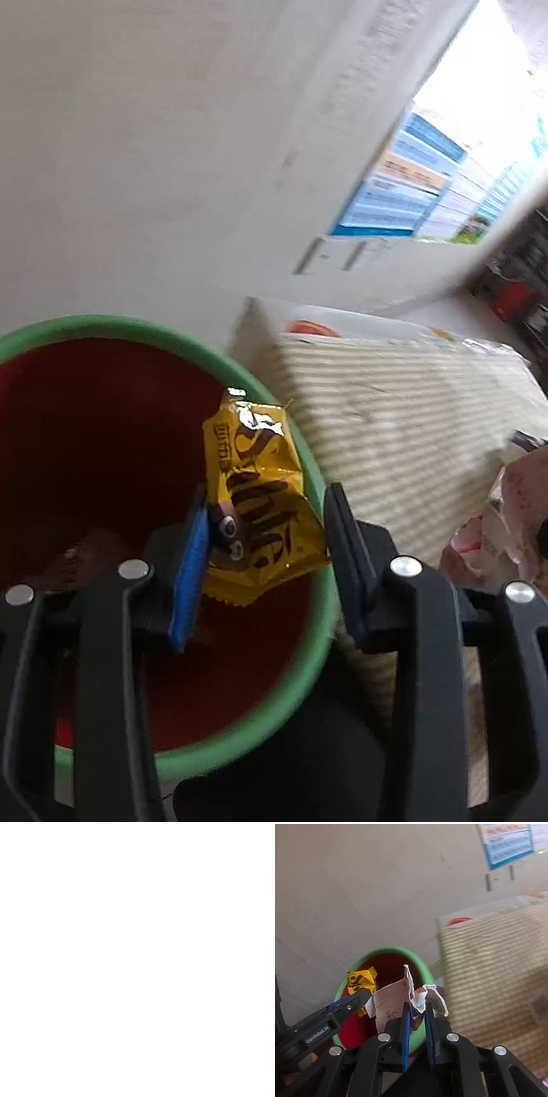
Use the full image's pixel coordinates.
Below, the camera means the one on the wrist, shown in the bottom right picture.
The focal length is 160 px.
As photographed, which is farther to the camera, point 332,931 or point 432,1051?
point 332,931

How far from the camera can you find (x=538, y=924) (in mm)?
238

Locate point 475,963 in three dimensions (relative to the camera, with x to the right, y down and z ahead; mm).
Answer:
(112, 5, 258)

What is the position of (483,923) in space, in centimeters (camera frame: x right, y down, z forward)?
(15.2, -8.1, 30.2)

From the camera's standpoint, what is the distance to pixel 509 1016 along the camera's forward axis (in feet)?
0.605

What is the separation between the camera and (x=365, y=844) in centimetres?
32.2

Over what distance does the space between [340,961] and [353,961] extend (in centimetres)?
5.0

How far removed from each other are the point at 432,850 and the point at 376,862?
0.181 meters

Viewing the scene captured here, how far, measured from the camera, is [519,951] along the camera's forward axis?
0.233 metres

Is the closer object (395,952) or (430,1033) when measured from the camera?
(430,1033)

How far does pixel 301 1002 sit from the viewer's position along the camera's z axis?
0.571 m

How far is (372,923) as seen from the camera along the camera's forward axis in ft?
1.619

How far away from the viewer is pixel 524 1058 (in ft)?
0.455

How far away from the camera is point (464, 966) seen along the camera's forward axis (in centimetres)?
26.4

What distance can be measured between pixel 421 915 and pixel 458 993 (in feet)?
1.229

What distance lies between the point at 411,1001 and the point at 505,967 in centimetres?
19.9

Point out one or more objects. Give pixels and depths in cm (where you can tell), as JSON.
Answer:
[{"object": "yellow wrapper", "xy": [360, 981]}, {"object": "crumpled pink-and-white paper carton", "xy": [395, 999]}, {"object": "checked cloth", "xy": [504, 963], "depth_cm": 23.4}]

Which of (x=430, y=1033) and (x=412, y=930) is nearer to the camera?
(x=430, y=1033)
